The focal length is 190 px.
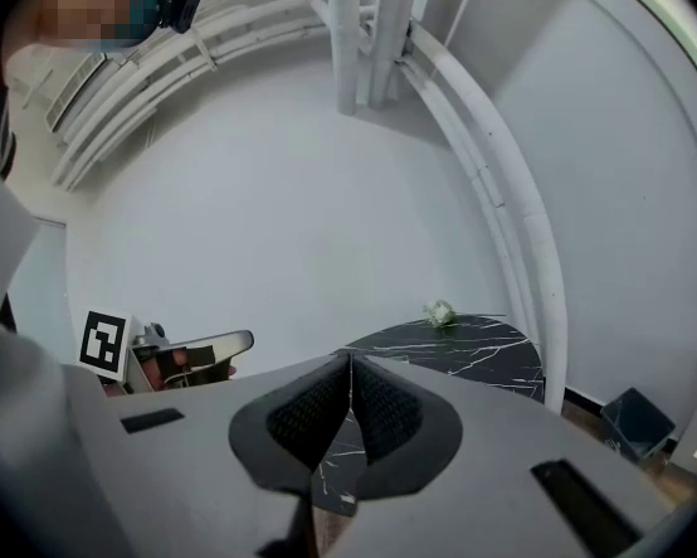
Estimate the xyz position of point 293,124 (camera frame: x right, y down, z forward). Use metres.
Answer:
(-0.340, -0.932, 0.923)

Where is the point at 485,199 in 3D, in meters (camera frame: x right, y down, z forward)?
(0.540, -0.307, 0.613)

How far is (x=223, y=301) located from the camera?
0.933m

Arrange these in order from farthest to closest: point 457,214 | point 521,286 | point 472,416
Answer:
point 457,214 > point 521,286 > point 472,416

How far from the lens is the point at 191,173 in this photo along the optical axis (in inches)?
36.41

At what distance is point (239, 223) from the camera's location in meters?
0.928

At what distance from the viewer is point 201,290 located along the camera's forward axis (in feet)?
3.062

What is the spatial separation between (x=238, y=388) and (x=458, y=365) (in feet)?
1.718

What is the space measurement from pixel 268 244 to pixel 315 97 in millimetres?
1013

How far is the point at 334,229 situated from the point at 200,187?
89.8 centimetres

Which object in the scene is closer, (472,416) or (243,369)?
(472,416)

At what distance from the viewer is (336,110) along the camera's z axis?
36.18 inches

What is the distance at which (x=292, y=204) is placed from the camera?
92.6 cm

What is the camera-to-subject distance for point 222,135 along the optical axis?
92.3 centimetres

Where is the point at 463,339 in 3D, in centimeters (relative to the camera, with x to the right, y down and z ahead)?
(36.4, 19.7, 53.9)

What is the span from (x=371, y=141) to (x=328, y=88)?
550 millimetres

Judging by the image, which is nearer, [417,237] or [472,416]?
[472,416]

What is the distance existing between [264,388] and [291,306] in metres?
0.896

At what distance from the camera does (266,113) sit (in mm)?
922

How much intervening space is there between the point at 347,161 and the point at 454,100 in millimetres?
603

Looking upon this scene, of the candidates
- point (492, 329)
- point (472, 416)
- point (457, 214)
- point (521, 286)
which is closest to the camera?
point (472, 416)

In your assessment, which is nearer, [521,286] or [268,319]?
[521,286]

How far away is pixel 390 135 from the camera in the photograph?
3.002ft
